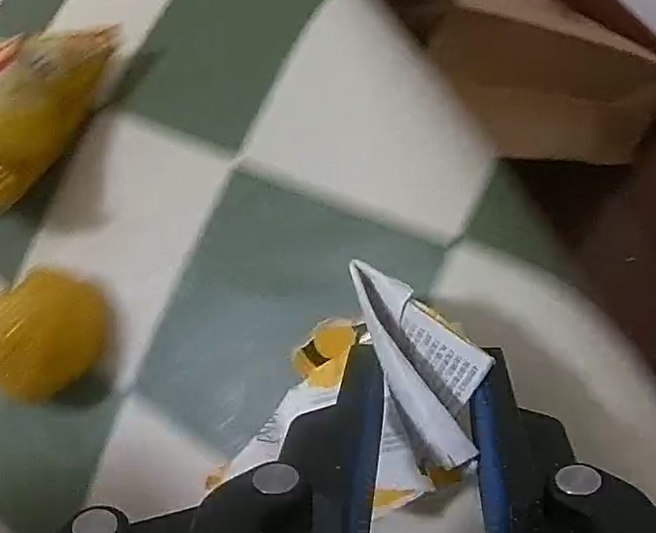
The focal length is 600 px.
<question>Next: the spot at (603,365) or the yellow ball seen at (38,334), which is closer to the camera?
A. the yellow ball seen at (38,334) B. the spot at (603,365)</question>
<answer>B</answer>
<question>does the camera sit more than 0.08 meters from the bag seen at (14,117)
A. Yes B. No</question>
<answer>A</answer>
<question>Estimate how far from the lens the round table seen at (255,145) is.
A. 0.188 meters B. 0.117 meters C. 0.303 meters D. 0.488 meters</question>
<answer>A</answer>
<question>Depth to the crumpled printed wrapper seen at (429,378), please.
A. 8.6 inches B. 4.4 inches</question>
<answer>B</answer>
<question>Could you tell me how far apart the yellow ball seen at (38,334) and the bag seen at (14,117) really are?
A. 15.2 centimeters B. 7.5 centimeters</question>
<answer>B</answer>
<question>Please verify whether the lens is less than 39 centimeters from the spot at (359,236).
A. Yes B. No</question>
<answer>A</answer>
